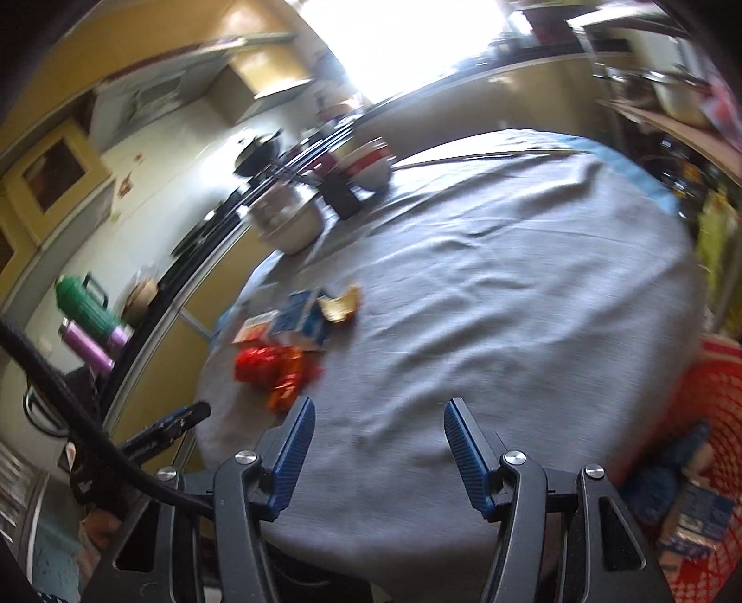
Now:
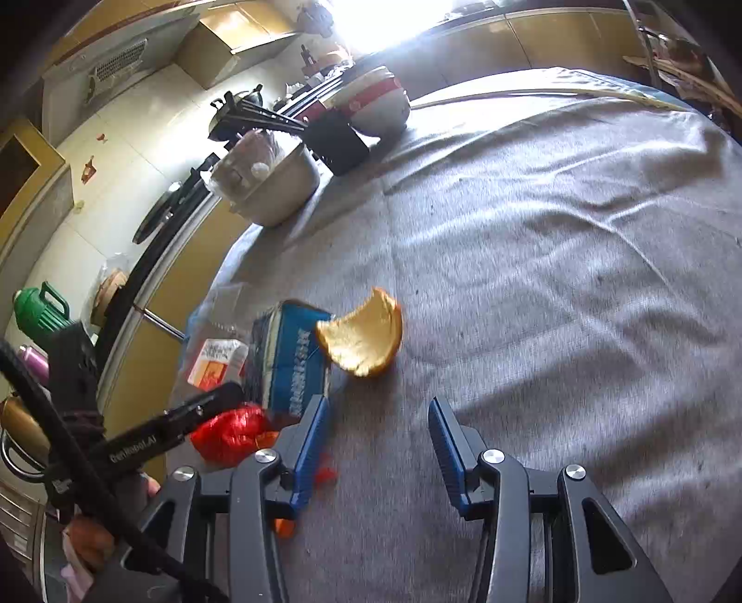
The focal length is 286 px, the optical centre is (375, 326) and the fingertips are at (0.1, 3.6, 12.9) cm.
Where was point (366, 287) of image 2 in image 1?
[349, 287]
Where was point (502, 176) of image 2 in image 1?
[433, 223]
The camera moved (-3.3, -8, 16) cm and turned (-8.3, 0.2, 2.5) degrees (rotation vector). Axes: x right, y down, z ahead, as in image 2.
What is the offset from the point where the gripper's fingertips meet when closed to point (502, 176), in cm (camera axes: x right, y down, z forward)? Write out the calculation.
Same point in image 1: (433, 223)
Lens distortion: too large to triangulate
Depth by eye ≈ 19.7 cm
Right of the camera ≈ 10.6 cm
Down from the camera ≈ -12.5 cm
From the fingertips = (right, down, depth) − fingertips = (10.6, -12.5, 19.7) − (0.1, 3.6, 12.9) = (10.5, -16.1, 6.8) cm
Is that point where the fingertips would close? no
